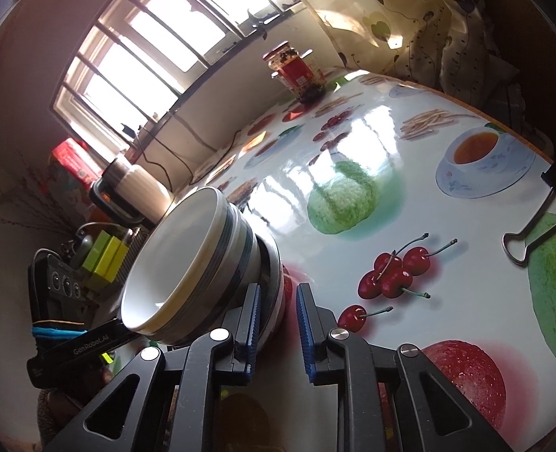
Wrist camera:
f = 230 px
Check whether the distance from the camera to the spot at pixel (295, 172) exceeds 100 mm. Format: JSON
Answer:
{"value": true}
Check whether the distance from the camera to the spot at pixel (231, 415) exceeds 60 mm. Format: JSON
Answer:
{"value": true}
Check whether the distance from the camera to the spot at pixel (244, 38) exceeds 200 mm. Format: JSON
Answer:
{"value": true}
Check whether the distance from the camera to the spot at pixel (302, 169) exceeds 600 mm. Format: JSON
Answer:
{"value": false}
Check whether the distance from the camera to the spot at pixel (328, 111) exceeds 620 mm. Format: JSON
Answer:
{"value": false}
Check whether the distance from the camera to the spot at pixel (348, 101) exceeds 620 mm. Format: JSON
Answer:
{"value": false}
